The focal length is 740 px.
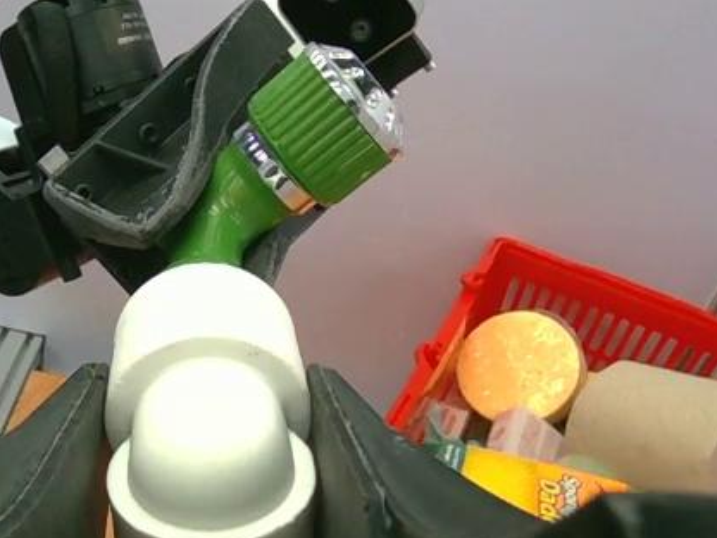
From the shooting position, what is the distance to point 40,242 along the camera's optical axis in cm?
32.7

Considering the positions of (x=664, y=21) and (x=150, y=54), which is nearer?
(x=150, y=54)

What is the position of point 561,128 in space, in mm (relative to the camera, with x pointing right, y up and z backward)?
(192, 136, -779)

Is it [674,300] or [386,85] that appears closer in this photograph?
[386,85]

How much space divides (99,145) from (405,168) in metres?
0.56

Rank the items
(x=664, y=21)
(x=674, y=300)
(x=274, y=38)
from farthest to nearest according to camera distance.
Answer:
(x=674, y=300), (x=664, y=21), (x=274, y=38)

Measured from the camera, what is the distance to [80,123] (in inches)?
12.36

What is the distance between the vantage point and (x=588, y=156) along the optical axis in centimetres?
79.7

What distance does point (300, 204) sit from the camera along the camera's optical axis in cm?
19.9

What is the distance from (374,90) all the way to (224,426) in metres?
0.11

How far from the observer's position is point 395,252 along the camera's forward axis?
82.0 cm

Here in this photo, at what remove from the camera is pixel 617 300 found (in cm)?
80.6

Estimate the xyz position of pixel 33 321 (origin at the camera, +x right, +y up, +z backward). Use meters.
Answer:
(-0.376, -0.061, -0.807)

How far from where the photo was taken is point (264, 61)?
0.810 ft

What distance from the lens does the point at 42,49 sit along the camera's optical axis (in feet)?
1.02

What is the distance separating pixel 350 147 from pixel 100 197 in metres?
0.09

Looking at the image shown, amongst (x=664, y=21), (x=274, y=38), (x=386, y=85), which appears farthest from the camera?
(x=664, y=21)

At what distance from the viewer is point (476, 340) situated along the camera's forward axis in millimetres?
723

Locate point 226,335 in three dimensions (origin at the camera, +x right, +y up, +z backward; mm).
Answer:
(-22, -11, -121)

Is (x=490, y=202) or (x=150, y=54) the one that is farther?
(x=490, y=202)

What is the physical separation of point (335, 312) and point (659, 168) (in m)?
0.36

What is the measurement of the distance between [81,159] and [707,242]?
771 mm

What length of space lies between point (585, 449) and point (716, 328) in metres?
0.25
